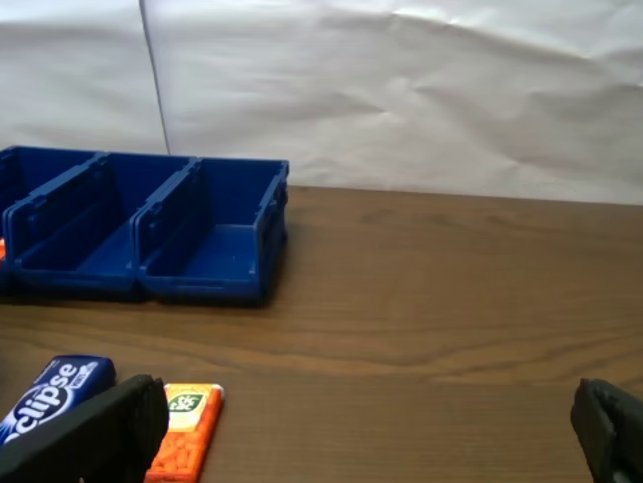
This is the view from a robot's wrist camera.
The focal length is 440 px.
From the camera's view, if the gripper moved a little leftward, would the space between it and the blue pack seen at (77, 376) get smaller or larger?
1. larger
2. smaller
Answer: 2.
Would a rule saying the gripper must be to the right of the blue pack seen at (77, 376), in the camera's view, be satisfied?
1. no
2. yes
Answer: 2.
